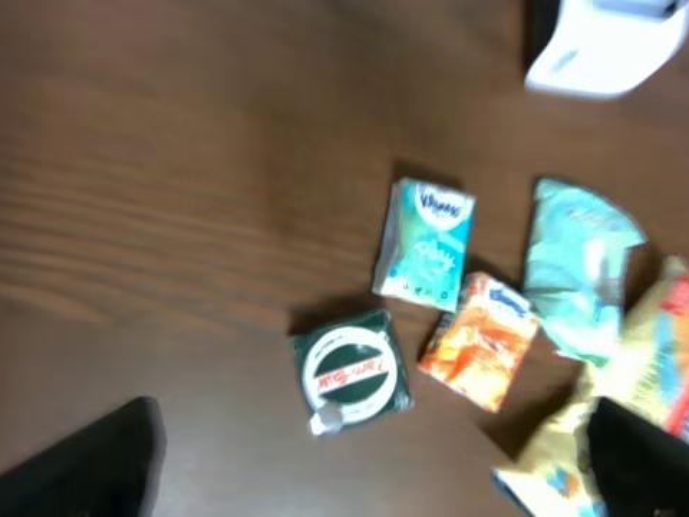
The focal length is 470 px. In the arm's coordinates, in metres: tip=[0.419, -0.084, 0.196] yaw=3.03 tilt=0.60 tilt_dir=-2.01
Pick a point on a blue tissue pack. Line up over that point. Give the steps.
Blue tissue pack: pixel (428, 220)
Spot straight below the gripper: (298, 348)
Offset right in the image ≈ 0.077 m
Offset up in the image ≈ 0.079 m
Image right, in the arm's axes = (cos(yaw), sin(yaw)) = (cos(3.03), sin(3.03)) = (-0.994, 0.111)
Image up, in the arm's axes = (-sin(yaw), cos(yaw)) = (-0.111, -0.994)
Move = offset right * image right + offset up * image up = 0.077 * (-0.994, 0.111) + 0.079 * (-0.111, -0.994) = (-0.085, -0.070) m
Target = tip + move = (0.419, -0.084) + (-0.085, -0.070) = (0.334, -0.154) m
Distance to move = sqrt((-0.085)^2 + (-0.070)^2) = 0.110 m
Lined up to begin with (within 0.02 m)? 0.110 >= 0.02, so no
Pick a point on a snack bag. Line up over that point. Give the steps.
Snack bag: pixel (483, 338)
Spot straight below the gripper: (298, 348)
Offset right in the image ≈ 0.113 m
Offset up in the image ≈ 0.008 m
Image right, in the arm's axes = (cos(yaw), sin(yaw)) = (cos(3.03), sin(3.03)) = (-0.994, 0.111)
Image up, in the arm's axes = (-sin(yaw), cos(yaw)) = (-0.111, -0.994)
Move = offset right * image right + offset up * image up = 0.113 * (-0.994, 0.111) + 0.008 * (-0.111, -0.994) = (-0.113, 0.005) m
Target = tip + move = (0.419, -0.084) + (-0.113, 0.005) = (0.306, -0.079) m
Distance to move = sqrt((-0.113)^2 + 0.005^2) = 0.113 m
Lined up to begin with (within 0.02 m)? 0.113 >= 0.02, so no
